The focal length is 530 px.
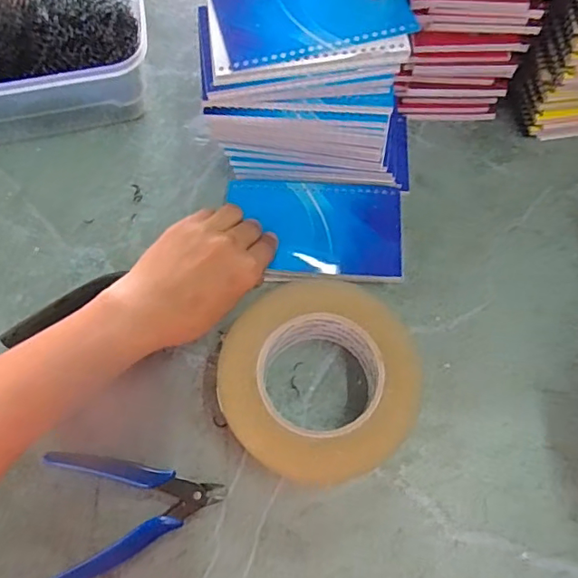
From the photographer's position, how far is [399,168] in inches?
17.59

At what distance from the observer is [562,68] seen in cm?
41.5

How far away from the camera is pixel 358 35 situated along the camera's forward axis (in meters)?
0.363

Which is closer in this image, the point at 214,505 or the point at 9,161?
the point at 214,505

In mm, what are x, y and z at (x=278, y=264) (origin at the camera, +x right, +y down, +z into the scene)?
(-8, -19, 401)

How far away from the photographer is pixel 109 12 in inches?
19.56

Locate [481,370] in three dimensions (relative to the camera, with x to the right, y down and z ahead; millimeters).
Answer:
(141, 60, 390)

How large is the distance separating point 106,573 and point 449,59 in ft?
1.493

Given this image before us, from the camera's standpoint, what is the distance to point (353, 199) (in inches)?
16.78

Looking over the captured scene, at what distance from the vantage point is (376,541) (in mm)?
345

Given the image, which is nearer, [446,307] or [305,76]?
[305,76]

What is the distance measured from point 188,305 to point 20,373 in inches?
3.95

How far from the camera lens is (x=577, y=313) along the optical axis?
0.407 metres

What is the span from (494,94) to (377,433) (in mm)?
309

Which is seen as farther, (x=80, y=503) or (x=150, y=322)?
(x=80, y=503)

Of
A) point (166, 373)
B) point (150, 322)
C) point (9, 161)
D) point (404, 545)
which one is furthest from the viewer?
point (9, 161)

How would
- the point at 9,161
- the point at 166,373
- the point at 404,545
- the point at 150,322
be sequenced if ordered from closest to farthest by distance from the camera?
the point at 150,322, the point at 404,545, the point at 166,373, the point at 9,161

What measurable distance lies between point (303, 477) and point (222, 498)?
0.228 ft

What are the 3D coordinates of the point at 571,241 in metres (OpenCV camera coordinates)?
(0.225, -0.038, 0.432)

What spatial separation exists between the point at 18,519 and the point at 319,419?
0.217 meters

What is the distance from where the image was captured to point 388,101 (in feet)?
1.221

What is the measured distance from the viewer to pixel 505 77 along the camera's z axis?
44.0 cm

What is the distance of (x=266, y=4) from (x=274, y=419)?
28.9 centimetres
